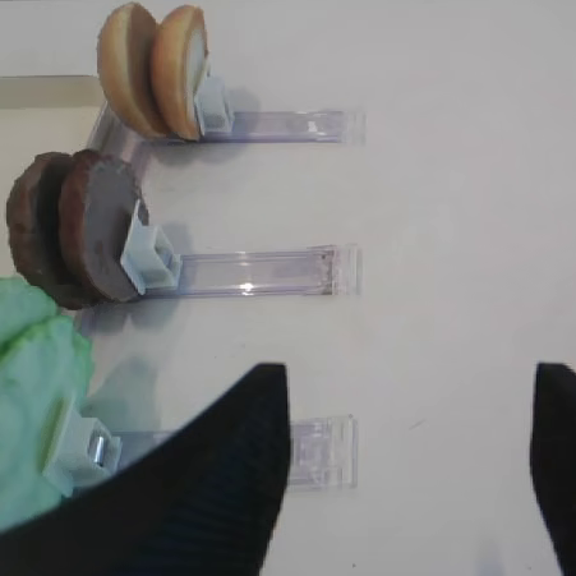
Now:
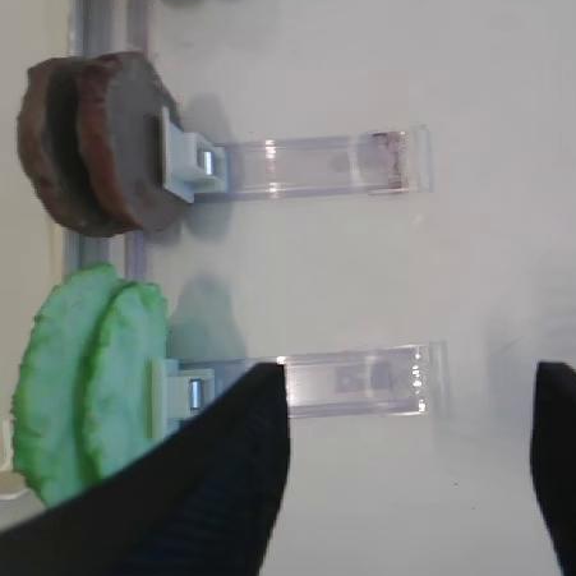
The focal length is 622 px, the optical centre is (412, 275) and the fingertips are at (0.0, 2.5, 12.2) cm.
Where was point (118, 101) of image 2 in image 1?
[100, 180]
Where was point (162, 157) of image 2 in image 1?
[125, 239]
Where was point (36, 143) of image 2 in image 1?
[23, 196]
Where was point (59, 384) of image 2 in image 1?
out of view
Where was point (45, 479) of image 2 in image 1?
out of view
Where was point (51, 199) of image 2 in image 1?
[20, 244]
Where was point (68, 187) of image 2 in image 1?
[39, 238]
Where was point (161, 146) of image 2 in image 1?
[127, 232]
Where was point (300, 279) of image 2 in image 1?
[227, 362]
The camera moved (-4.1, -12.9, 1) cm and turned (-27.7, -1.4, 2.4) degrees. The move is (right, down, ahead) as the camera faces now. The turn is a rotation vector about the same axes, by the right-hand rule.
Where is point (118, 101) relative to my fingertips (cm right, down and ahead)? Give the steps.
Match in image 1: (100, 180)
Lens distortion: small
Without the rotation = (100, 180) rotated by (27.7, 1.4, -2.4) degrees = (42, -161)
Parallax in y = -161 - 101 = -262 px
Pixels from centre = -161 - 275 = -436 px
Depth = (focal length * move down - pixels from centre * move ahead) / parallax = (622 * (-12.9) - (-436) * 1) / (-262) = (-8023.8 - (-436)) / (-262) = -7587.8 / (-262) = 29.0 cm
Right of the camera ≈ -13.5 cm
Down from the camera ≈ -8.0 cm
Offset = (right, down, depth) - fingertips = (-13.5, -8.0, 29.0) - (0.0, 2.5, 12.2) = (-13.5, -10.5, 16.8) cm
If I closed now, would that point be between the fingertips? no
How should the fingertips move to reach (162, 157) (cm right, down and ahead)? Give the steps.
Match in image 1: (125, 239)
Lens distortion: small
Without the rotation = (125, 239) rotated by (27.7, 1.4, -2.4) degrees = (92, -81)
Parallax in y = -81 - 157 = -238 px
Pixels from centre = -81 - 275 = -356 px
Depth = (focal length * move down - pixels from centre * move ahead) / parallax = (622 * (-12.9) - (-356) * 1) / (-238) = (-8023.8 - (-356)) / (-238) = -7667.8 / (-238) = 32.2 cm
Right of the camera ≈ -12.8 cm
Down from the camera ≈ -6.0 cm
Offset = (right, down, depth) - fingertips = (-12.8, -6.0, 32.2) - (0.0, 2.5, 12.2) = (-12.8, -8.5, 20.0) cm
If I closed now, would that point be between the fingertips? no
